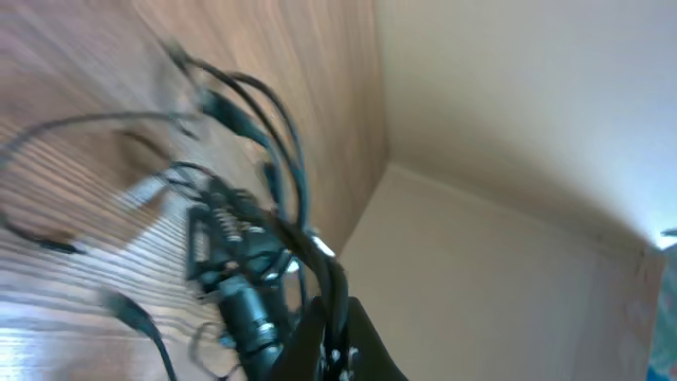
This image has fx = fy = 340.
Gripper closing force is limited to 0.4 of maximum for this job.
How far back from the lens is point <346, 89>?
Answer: 66.0 centimetres
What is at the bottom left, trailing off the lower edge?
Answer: It is a dark cable with a black connector-like end.
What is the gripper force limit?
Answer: 0.4 of maximum
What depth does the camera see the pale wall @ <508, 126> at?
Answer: 74.4 centimetres
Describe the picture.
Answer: A tilted, blurry view shows black cables and a dark mechanical device over a wood-grain surface, with pale walls or ceiling to the right.
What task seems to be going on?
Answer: Possibly handling or sorting cables
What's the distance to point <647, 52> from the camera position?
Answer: 48.9 centimetres
